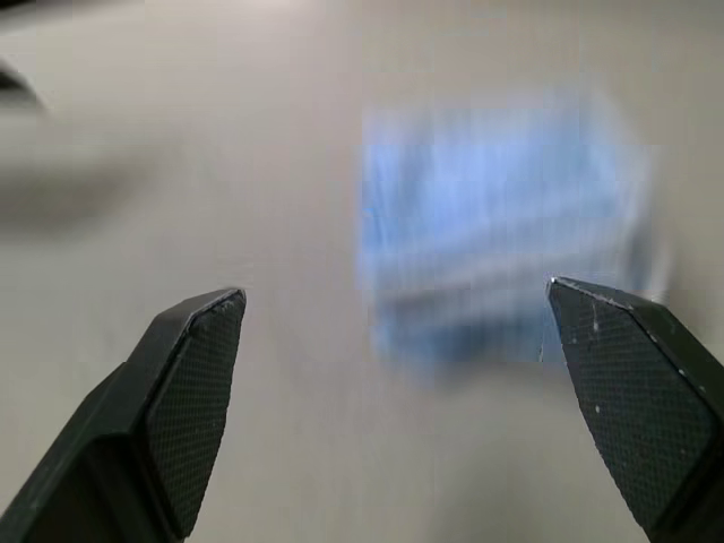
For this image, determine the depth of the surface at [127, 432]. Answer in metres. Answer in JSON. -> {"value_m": 0.06}
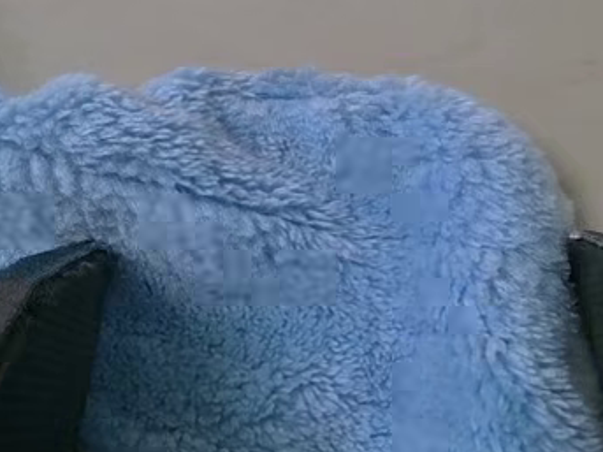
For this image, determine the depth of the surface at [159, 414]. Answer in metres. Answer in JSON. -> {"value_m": 0.09}
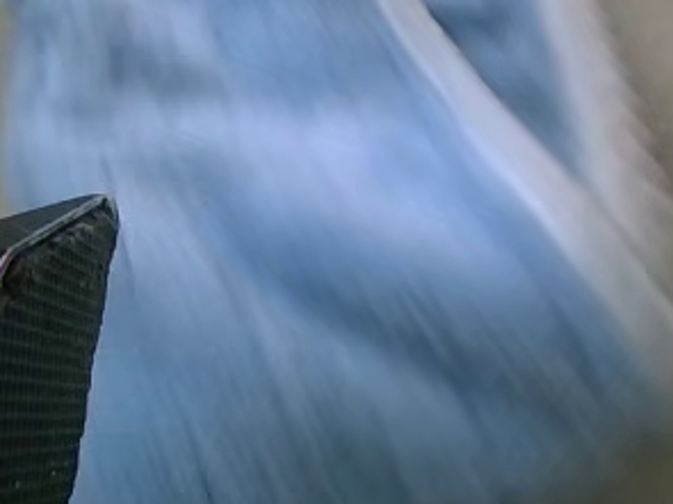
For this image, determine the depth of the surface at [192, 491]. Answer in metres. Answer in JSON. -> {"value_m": 0.14}
